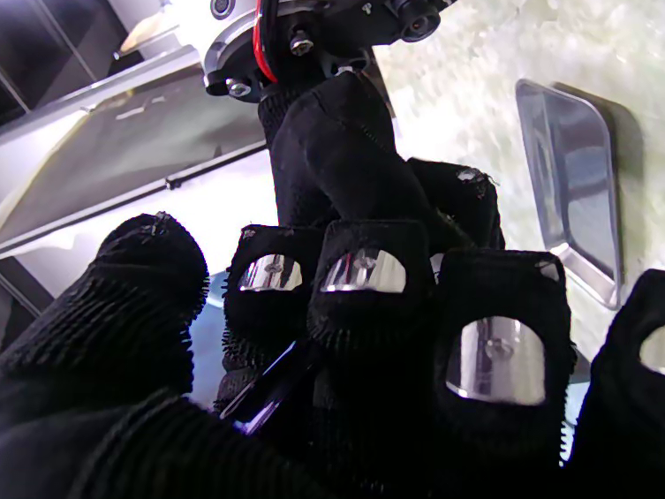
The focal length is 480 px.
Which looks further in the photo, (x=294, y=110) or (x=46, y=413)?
(x=294, y=110)

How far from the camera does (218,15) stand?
0.652 feet

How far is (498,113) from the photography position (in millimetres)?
521

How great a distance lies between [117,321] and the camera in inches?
3.03

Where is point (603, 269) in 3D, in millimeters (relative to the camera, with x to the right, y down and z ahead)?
(254, 19, 432)

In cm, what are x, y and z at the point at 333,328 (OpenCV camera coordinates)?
(0.0, 1.3, 8.0)

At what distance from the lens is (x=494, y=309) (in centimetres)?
7.1

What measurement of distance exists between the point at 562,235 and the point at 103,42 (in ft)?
17.860

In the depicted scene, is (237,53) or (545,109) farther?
(545,109)

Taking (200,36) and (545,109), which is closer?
(200,36)

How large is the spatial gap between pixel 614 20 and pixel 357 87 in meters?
0.224

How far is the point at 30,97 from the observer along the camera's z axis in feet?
14.179

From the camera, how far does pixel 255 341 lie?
0.384 feet

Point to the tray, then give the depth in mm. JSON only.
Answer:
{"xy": [572, 189], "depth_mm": 417}

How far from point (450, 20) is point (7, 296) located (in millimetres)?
3806

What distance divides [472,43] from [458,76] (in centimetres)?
7.2

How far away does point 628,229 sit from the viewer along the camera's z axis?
0.378 metres

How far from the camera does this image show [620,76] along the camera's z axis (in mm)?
315
